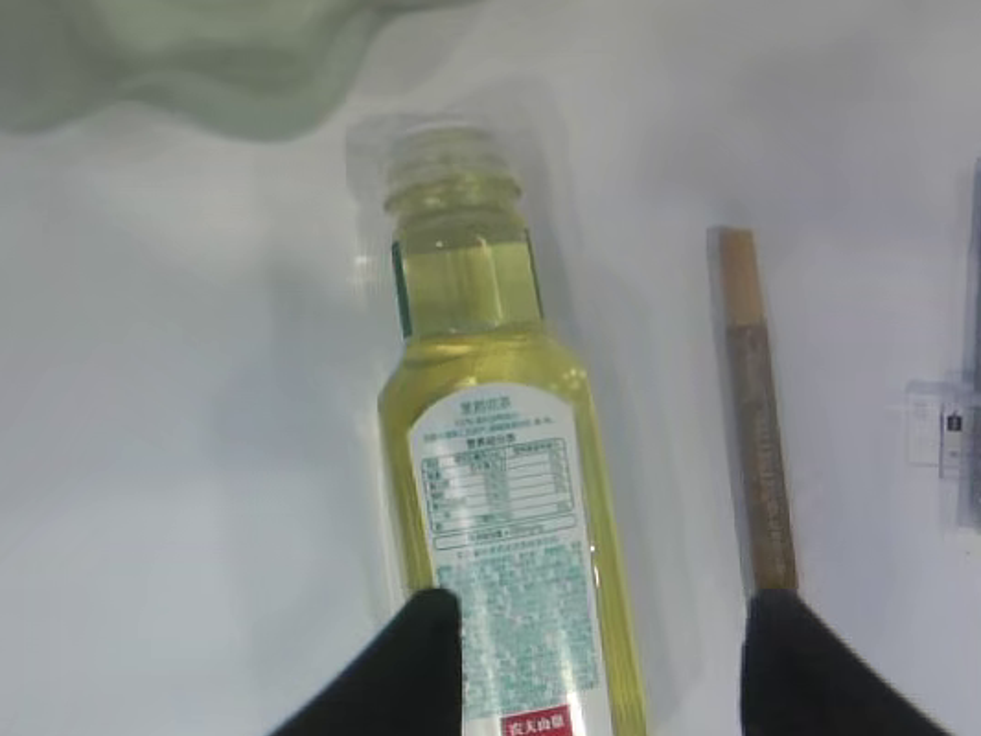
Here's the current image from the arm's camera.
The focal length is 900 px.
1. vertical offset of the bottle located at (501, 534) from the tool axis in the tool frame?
The gripper should go 3.9 centimetres down.
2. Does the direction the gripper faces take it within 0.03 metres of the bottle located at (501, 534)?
No
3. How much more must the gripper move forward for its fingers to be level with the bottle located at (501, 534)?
About 10.2 centimetres, forward only.
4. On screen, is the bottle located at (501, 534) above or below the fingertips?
In the picture, the bottle located at (501, 534) is above the fingertips.
